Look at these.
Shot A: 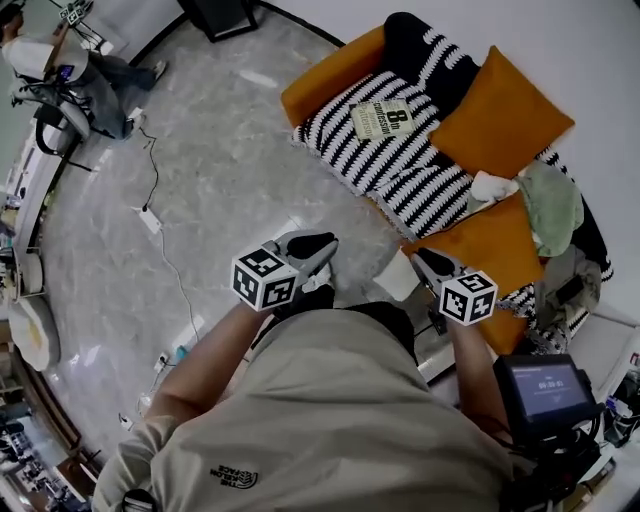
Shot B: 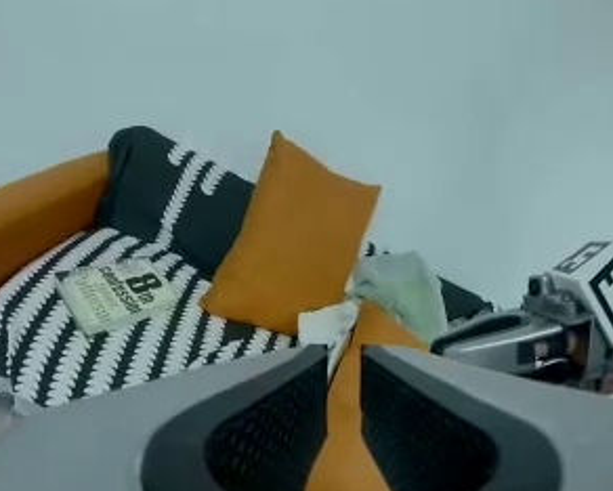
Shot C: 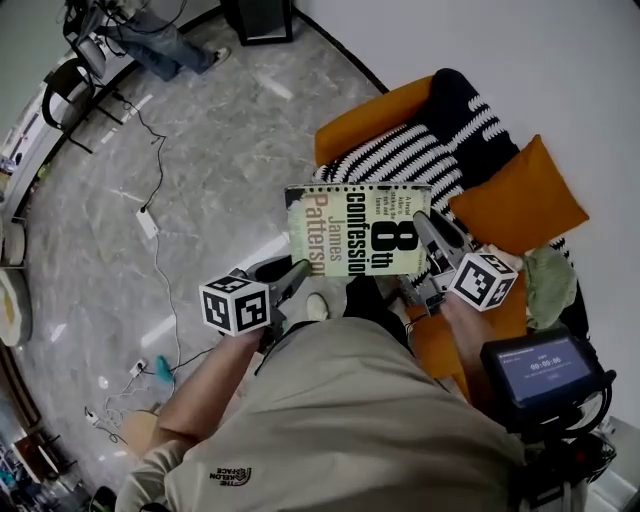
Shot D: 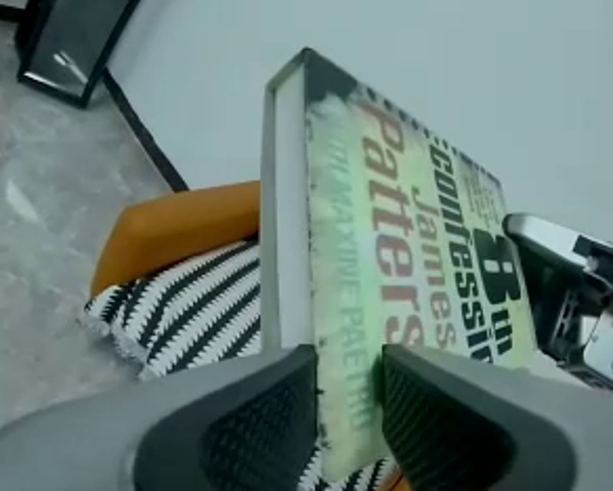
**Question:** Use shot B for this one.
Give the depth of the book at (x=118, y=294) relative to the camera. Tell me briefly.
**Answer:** That's 27.5 in.

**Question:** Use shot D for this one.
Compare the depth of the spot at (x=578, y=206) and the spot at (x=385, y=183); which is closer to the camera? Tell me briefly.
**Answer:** It looks like the spot at (x=385, y=183) is nearer.

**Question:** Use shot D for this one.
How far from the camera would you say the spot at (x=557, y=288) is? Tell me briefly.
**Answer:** I'd say 9.2 in.

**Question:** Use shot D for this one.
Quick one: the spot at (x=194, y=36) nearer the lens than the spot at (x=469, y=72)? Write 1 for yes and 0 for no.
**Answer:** 0

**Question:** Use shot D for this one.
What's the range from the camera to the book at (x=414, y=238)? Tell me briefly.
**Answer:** Roughly 5.6 in from the viewpoint.

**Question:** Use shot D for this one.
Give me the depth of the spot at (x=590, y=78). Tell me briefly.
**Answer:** Roughly 15.3 in.

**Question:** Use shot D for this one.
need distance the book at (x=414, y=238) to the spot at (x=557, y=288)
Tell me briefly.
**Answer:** Best guess: 7.9 in.

